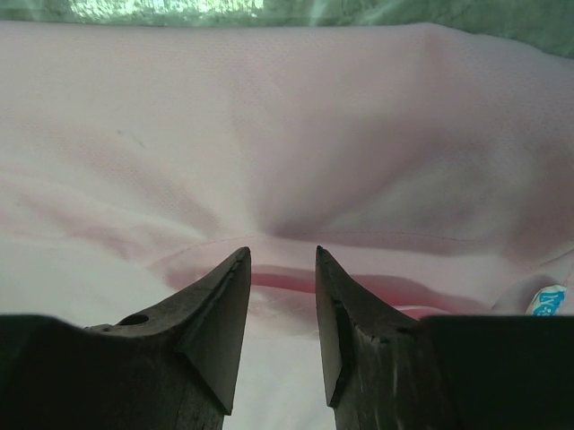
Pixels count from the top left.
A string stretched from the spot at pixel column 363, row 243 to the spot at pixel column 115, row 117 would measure five inches.
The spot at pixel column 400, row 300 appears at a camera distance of seven inches.
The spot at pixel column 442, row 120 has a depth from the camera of five inches.
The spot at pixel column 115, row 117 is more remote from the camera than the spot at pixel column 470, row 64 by one inch.
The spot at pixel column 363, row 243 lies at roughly seven inches from the camera.
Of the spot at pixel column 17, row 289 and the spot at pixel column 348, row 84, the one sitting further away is the spot at pixel column 17, row 289.
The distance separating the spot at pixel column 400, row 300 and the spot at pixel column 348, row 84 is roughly four inches.
